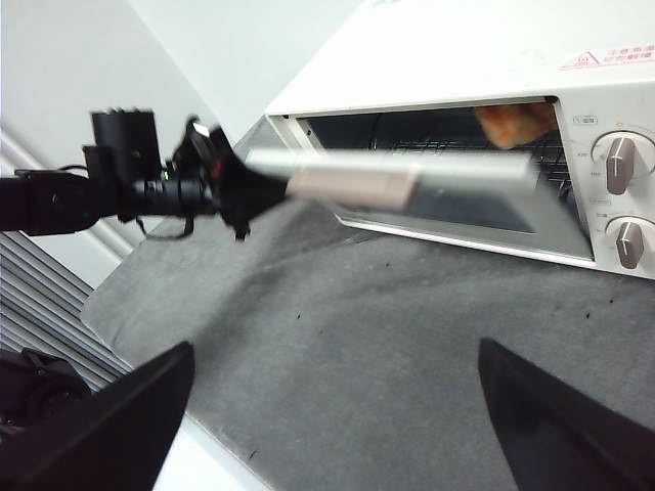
distance from camera to pixel <70, 415>: 8.4 cm
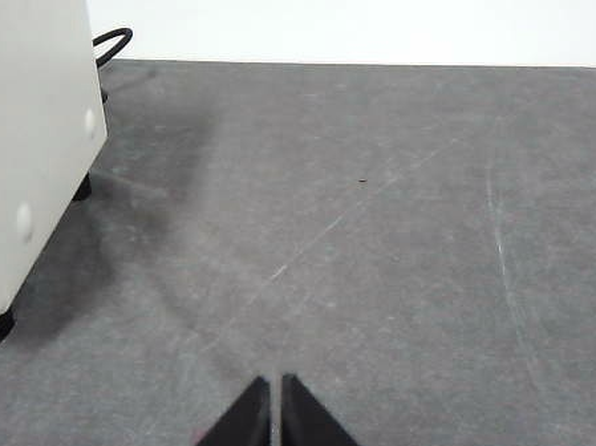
distance from camera to pixel <356, 292>: 33.9 cm
